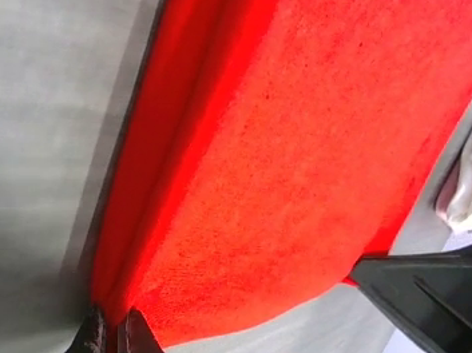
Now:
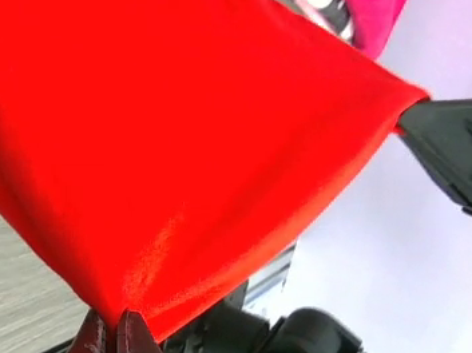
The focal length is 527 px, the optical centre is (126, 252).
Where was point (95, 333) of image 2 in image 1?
on the gripper
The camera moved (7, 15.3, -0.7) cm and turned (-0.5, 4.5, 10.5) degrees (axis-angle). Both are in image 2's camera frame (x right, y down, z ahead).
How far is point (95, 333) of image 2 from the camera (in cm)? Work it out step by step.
In image 1: it moves with the camera, so can't triangulate
Depth ≈ 12.1 cm
